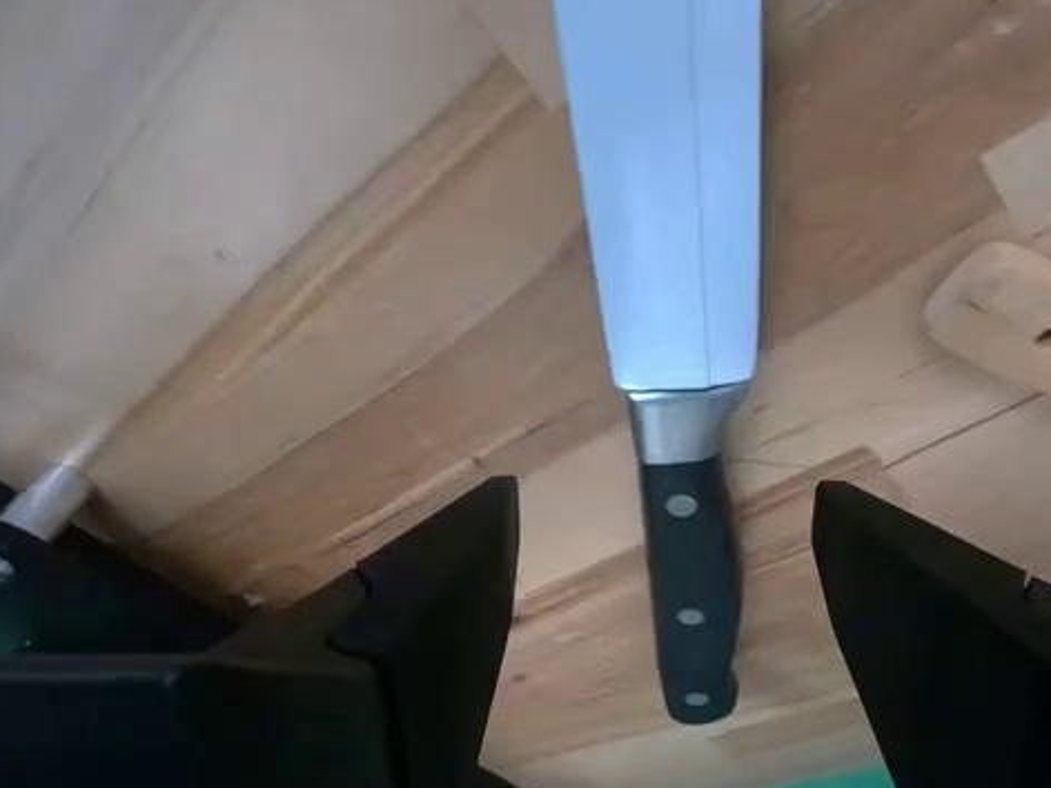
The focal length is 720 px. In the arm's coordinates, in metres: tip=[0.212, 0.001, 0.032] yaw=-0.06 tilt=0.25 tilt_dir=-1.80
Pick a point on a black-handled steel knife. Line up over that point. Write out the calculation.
Black-handled steel knife: pixel (669, 328)
Where the gripper would land: (664, 430)
Error right in the image ≈ 0.000 m
Error up in the image ≈ 0.020 m
Image right, in the arm's axes = (cos(yaw), sin(yaw)) = (cos(-0.06), sin(-0.06)) = (0.998, -0.060)
Image up, in the arm's axes = (-sin(yaw), cos(yaw)) = (0.060, 0.998)
Move = error right × image right + error up × image up = 0.000 × (0.998, -0.060) + 0.020 × (0.060, 0.998) = (0.001, 0.020) m
New position = tip + move = (0.212, 0.001) + (0.001, 0.020) = (0.213, 0.021) m
Length of the move = √(0.001² + 0.020²) = 0.02002 m
Lined up already (within 0.02 m)? 0.02002 ≥ 0.02, so no
